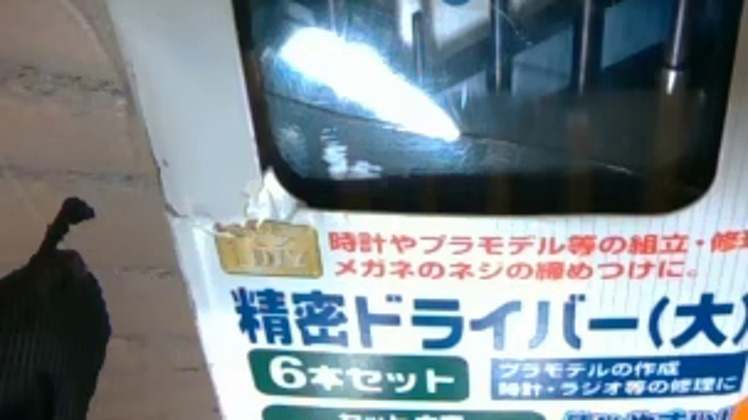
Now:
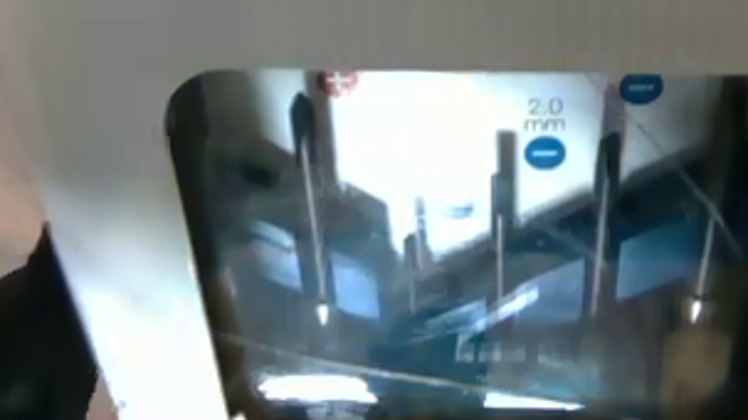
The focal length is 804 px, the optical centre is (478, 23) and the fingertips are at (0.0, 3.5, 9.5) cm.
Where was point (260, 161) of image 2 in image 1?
out of view
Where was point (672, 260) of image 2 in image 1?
[650, 27]
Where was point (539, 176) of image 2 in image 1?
out of view
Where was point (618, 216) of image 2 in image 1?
out of view
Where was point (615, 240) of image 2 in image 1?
[600, 9]
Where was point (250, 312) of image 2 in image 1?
[281, 75]
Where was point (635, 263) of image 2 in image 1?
[617, 31]
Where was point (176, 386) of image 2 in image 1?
[214, 140]
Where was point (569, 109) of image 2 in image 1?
out of view
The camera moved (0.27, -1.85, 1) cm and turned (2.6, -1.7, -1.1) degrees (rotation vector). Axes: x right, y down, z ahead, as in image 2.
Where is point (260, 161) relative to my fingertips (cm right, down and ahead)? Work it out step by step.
In image 1: out of view, so can't triangulate
Depth by eye ≈ 7.7 cm
Right of the camera = (x − centre x) × depth ÷ focal length = (260 − 478) × 7.7 ÷ 804 = -2.1 cm
Down from the camera = (y − centre y) × depth ÷ focal length = (161 − 23) × 7.7 ÷ 804 = 1.3 cm
Offset = (right, down, depth) − fingertips = (-2.1, 1.3, 7.7) − (0.0, 3.5, 9.5) = (-2.1, -2.2, -1.8) cm
Would closing now pinch that exact spot? no
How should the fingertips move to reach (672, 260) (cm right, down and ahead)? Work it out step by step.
In image 1: (650, 27)
Lens distortion: small
Without the rotation = (650, 27) rotated by (-2.6, 1.7, 1.1) degrees = (675, 67)
Shift in y = 67 − 260 = -193 px
Pixels from centre = 67 − 23 = 44 px
Depth = (focal length × move down − pixels from centre × move ahead) ÷ shift = (804 × (-1.85) − 44 × 1) ÷ (-193) = (-1487.4 − 44) ÷ (-193) = -1531.4 ÷ (-193) = 7.9 cm
Right of the camera = (x − centre x) × depth ÷ focal length = (672 − 478) × 7.9 ÷ 804 = 1.9 cm
Down from the camera = (y − centre y) × depth ÷ focal length = (260 − 23) × 7.9 ÷ 804 = 2.3 cm
Offset = (right, down, depth) − fingertips = (1.9, 2.3, 7.9) − (0.0, 3.5, 9.5) = (1.9, -1.2, -1.6) cm
Would closing now pinch that exact spot? maybe
